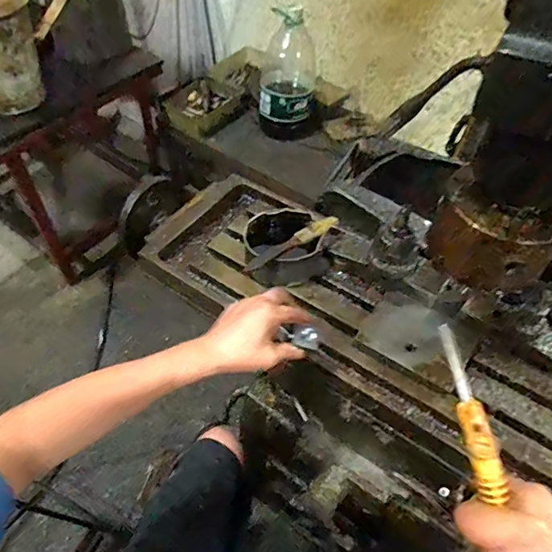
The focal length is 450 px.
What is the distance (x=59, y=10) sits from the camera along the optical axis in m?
1.287

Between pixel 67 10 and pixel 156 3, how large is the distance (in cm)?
74.9

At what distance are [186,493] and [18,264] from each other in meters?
1.517

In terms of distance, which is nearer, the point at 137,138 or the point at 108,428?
the point at 108,428

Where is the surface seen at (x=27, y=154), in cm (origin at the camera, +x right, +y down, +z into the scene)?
(-111.1, -52.3, 198.3)

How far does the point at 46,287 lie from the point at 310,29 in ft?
4.636

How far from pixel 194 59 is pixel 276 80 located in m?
0.815

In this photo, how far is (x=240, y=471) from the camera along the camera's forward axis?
0.694 m

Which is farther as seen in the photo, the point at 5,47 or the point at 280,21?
the point at 280,21

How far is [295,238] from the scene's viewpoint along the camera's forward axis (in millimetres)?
632

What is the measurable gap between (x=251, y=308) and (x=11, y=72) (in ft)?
3.674

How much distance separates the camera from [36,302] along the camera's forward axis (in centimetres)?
166.8

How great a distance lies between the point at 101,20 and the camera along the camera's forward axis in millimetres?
1445

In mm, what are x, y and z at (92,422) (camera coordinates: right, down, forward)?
(-171, 137, 389)

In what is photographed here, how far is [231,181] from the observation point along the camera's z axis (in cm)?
81.1

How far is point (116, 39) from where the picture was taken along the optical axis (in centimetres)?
150.2

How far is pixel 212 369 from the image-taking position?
1.437 ft

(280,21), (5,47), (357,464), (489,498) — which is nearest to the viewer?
(489,498)

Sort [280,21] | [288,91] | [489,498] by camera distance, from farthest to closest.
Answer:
[288,91], [280,21], [489,498]

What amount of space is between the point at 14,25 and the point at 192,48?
1177 mm

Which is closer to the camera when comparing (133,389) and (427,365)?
(133,389)

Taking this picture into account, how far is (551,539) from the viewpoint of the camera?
326 millimetres

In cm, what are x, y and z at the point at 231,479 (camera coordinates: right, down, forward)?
(-7.3, 32.9, 68.2)
